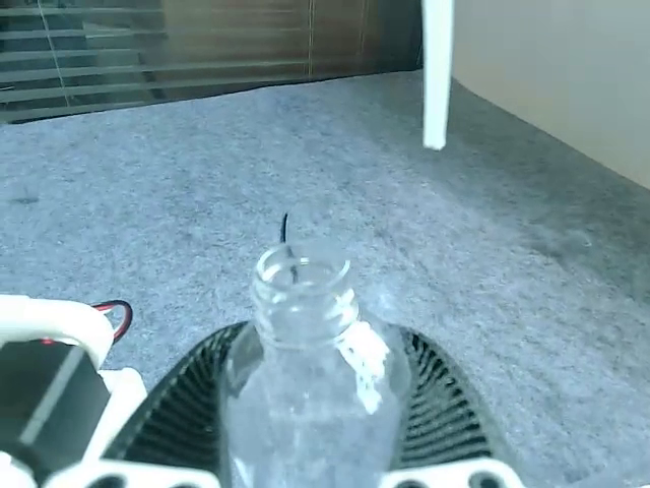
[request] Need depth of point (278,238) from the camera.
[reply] From the viewpoint of this photo, point (278,238) is 37.9cm away.
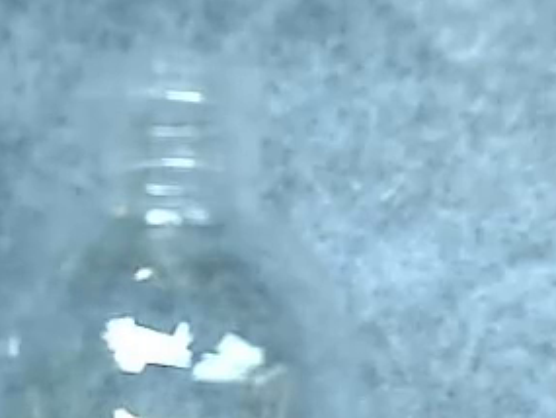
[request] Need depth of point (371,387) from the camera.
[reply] From the viewpoint of this photo, point (371,387) is 11.3cm away.
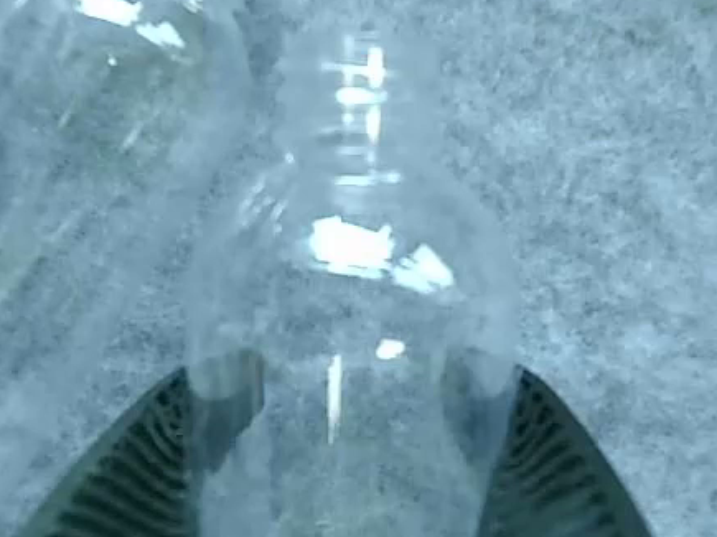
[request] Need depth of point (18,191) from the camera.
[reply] From the viewpoint of this photo, point (18,191) is 13.9cm away.
